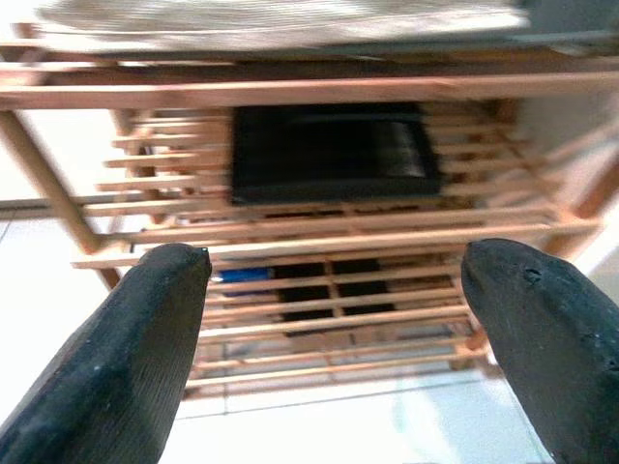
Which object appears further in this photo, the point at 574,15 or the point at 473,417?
the point at 473,417

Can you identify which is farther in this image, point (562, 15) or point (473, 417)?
point (473, 417)

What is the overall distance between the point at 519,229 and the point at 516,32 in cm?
24.4

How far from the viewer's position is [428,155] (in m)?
0.473

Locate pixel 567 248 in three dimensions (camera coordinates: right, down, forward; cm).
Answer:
(33.0, 2.9, 49.8)

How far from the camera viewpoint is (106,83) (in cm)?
27.4

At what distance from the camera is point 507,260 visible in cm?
8.1

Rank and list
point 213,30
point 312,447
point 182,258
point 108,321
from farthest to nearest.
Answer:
point 312,447 → point 213,30 → point 182,258 → point 108,321

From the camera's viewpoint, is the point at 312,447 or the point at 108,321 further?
the point at 312,447

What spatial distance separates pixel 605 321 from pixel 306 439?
2.447ft

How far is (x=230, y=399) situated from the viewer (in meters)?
0.758

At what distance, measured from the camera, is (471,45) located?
0.957ft

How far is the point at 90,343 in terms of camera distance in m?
0.059

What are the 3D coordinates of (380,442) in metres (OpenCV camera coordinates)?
(0.127, 0.388, 0.698)

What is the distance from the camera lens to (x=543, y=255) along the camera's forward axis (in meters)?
0.081

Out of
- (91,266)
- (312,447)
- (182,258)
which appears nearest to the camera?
(182,258)

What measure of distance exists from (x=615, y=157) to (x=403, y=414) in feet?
1.807

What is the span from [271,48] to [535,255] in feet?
0.773

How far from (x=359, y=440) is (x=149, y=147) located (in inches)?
24.61

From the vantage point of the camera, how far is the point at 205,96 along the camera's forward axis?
278 mm

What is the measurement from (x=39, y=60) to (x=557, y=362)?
363mm

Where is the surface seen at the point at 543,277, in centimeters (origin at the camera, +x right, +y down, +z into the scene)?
(4.3, 1.0, 7.2)

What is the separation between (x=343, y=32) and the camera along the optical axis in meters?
0.263
